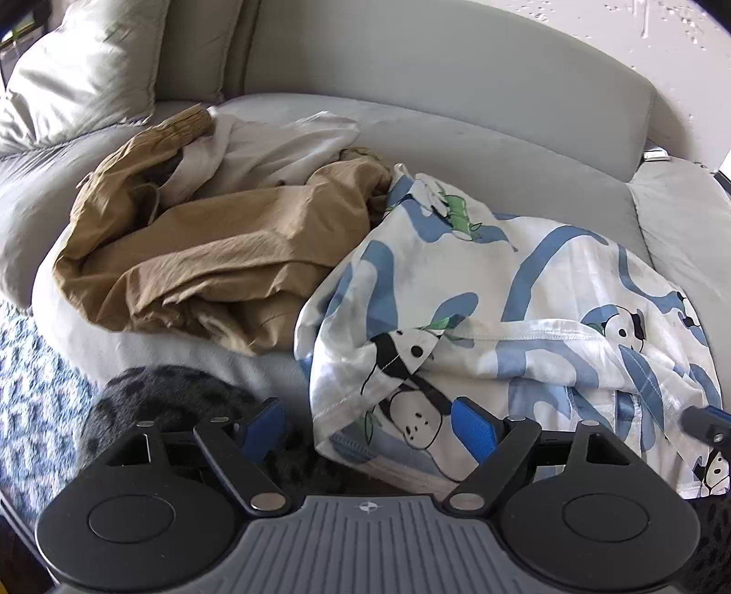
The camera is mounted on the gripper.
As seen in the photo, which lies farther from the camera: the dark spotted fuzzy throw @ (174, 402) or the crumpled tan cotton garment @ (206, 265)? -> The crumpled tan cotton garment.
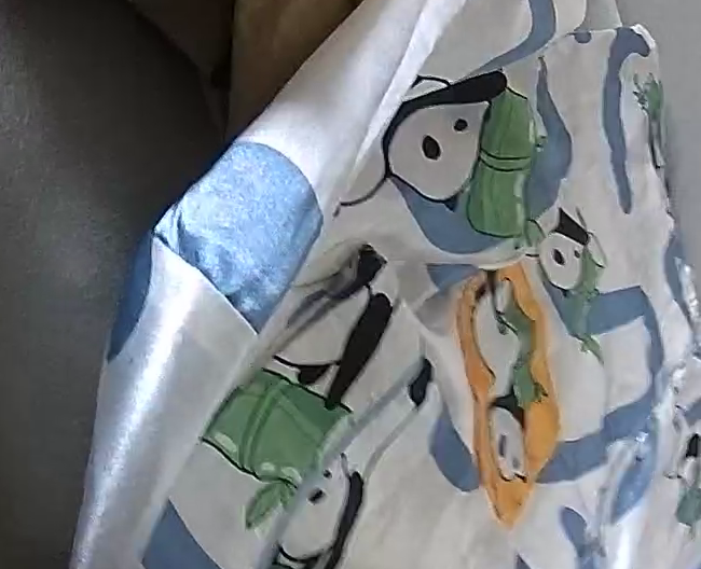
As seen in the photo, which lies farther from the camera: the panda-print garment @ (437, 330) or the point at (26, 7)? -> The panda-print garment @ (437, 330).
